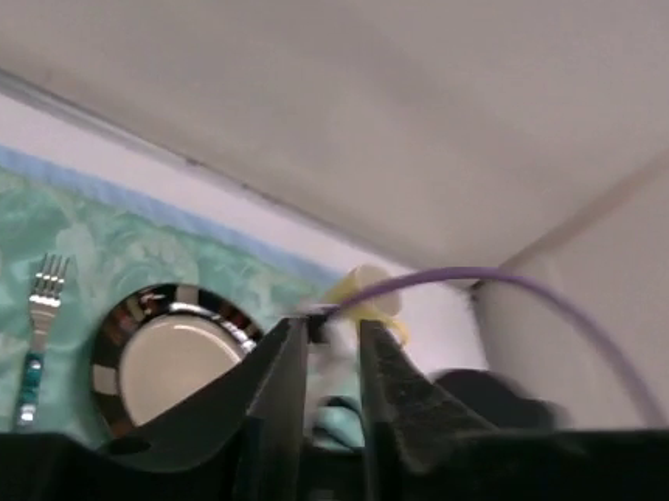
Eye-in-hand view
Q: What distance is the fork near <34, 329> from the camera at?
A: about 541 millimeters
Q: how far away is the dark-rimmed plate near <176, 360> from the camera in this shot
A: about 617 millimeters
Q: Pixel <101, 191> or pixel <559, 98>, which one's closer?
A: pixel <101, 191>
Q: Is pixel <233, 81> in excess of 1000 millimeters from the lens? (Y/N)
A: N
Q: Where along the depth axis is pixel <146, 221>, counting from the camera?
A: about 694 millimeters
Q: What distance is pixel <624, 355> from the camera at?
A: about 912 millimeters
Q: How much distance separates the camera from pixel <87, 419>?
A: about 531 millimeters
